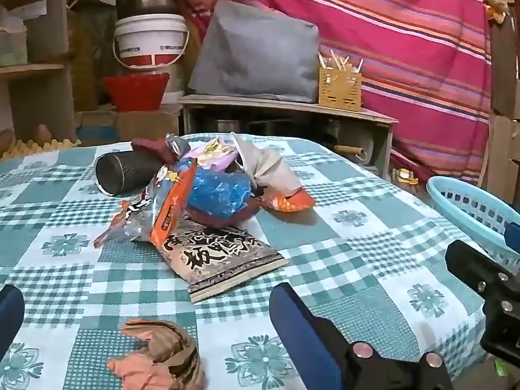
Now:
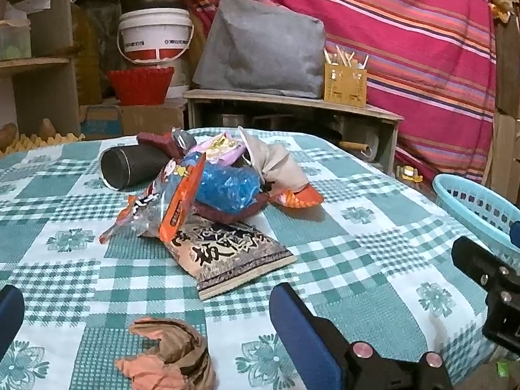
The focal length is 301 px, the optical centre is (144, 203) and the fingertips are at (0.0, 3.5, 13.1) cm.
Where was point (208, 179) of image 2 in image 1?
[200, 184]
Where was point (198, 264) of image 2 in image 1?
[190, 267]
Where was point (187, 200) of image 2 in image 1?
[179, 205]
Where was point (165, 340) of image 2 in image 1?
[155, 340]
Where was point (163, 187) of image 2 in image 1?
[155, 192]
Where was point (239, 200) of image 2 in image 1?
[230, 204]
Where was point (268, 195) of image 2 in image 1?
[260, 199]
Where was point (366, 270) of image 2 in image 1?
[357, 272]
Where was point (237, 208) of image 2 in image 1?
[228, 212]
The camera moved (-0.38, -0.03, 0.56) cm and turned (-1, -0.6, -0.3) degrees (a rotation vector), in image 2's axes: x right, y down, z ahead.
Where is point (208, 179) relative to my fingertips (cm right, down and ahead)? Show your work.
Same point in image 1: (200, 184)
Lens distortion: small
Without the rotation = (200, 184) rotated by (1, 0.6, 0.3) degrees = (203, 179)
Shift in x = 203 − 208 = -5 px, too small to triangulate
Depth ≈ 28.2 cm
Right of the camera ≈ 6.1 cm
Down from the camera ≈ -2.4 cm
Offset = (right, down, depth) − fingertips = (6.1, -2.4, 28.2) − (0.0, 3.5, 13.1) = (6.1, -5.9, 15.1) cm
Between the fingers? no
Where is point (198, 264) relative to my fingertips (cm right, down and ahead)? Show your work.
Same point in image 1: (190, 267)
Lens distortion: small
Without the rotation = (190, 267) rotated by (1, 0.6, 0.3) degrees = (193, 262)
Shift in x = 193 − 198 = -5 px, too small to triangulate
Depth ≈ 21.8 cm
Right of the camera = (x − centre x) × depth ÷ focal length = (198 − 144) × 21.8 ÷ 301 = 3.9 cm
Down from the camera = (y − centre y) × depth ÷ focal length = (264 − 203) × 21.8 ÷ 301 = 4.4 cm
Offset = (right, down, depth) − fingertips = (3.9, 4.4, 21.8) − (0.0, 3.5, 13.1) = (3.9, 0.9, 8.7) cm
Between the fingers? no
